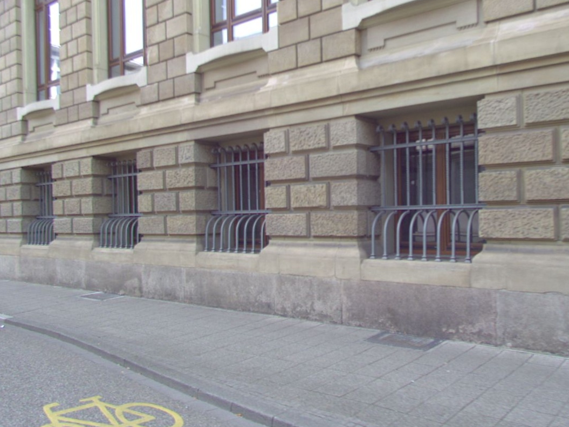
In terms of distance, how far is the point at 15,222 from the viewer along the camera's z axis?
13.4 m

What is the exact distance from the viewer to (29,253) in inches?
502

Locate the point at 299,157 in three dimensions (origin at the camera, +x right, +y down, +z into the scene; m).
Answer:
(0.21, -0.75, 7.43)

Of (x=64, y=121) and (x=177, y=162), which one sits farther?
(x=64, y=121)

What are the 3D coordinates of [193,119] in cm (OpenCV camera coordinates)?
(-146, -148, 880)

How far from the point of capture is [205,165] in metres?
9.20

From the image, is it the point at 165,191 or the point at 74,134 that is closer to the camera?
the point at 165,191

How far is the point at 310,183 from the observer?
7.34 meters

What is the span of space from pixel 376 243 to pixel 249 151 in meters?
3.22

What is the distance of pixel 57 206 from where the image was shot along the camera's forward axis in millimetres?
12020

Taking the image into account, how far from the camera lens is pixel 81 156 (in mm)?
11431

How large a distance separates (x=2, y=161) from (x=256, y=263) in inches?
357

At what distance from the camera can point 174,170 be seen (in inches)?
366

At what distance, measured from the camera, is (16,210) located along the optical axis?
526 inches

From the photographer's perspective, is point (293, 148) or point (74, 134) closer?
point (293, 148)

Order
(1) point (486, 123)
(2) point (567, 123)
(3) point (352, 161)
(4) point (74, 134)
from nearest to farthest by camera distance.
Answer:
(2) point (567, 123)
(1) point (486, 123)
(3) point (352, 161)
(4) point (74, 134)

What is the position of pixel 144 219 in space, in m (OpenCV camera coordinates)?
(-2.50, 0.11, 9.85)

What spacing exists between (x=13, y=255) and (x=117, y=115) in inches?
200

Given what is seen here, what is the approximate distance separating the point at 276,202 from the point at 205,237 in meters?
1.96

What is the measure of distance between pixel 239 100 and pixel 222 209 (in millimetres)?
2047

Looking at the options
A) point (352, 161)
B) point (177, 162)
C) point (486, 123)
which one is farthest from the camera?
point (177, 162)

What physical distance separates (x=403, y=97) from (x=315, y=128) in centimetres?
135

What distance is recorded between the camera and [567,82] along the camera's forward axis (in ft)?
16.9
